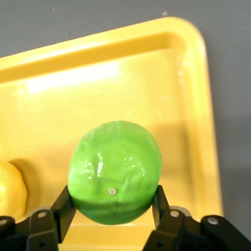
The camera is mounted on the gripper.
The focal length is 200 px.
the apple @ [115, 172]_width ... 0.060 m
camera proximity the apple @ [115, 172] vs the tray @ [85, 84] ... The apple
